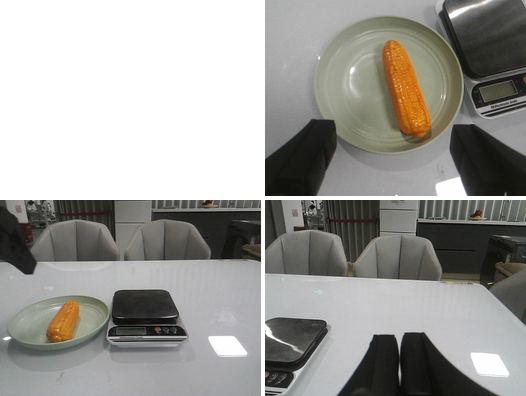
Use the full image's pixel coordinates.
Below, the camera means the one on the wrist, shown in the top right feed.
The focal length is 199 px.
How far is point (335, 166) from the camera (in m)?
0.251
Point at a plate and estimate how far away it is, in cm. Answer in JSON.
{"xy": [347, 81], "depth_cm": 27.9}
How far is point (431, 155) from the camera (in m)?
0.268
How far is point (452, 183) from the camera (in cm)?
25.9
